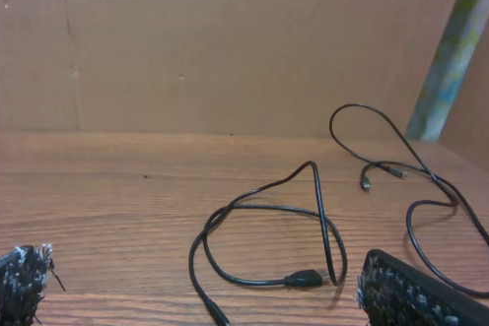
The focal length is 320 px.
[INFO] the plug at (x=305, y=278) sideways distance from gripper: right 9 cm
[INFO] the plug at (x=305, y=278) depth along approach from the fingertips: 16 cm
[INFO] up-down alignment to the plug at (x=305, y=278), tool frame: down 17 cm
